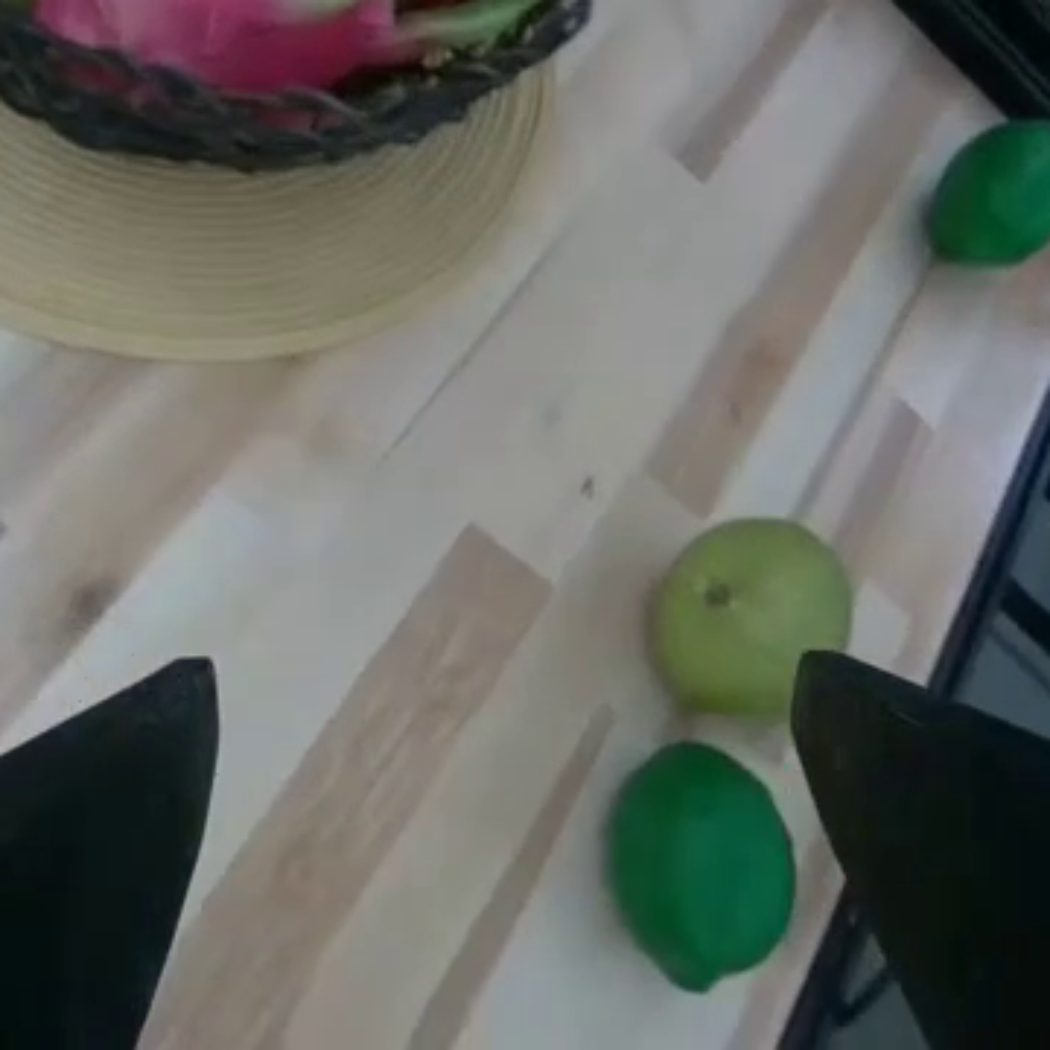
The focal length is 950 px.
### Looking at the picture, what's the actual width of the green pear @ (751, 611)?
2.9 inches

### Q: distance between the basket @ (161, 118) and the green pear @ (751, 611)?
10.5 inches

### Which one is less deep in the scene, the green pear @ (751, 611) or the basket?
The basket

